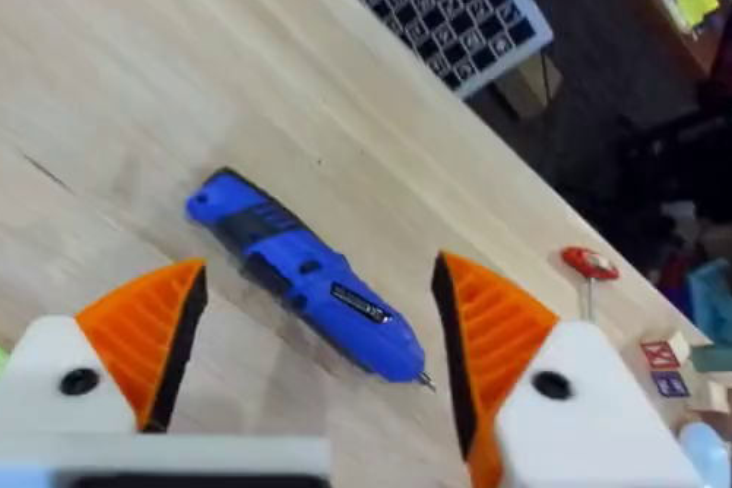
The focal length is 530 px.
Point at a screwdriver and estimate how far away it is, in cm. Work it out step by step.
Position in the image: (306, 275)
Edge pixels: (293, 312), (342, 254)
Apparent size = √((342 - 293)² + (312 - 254)²) = 76 px
Physical size ≈ 5.3 cm
Depth = focal length · physical size / apparent size = 530 · 5.3 / 76 = 37.0 cm
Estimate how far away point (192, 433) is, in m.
0.33
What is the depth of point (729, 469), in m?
0.54
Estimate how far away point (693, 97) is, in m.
2.69
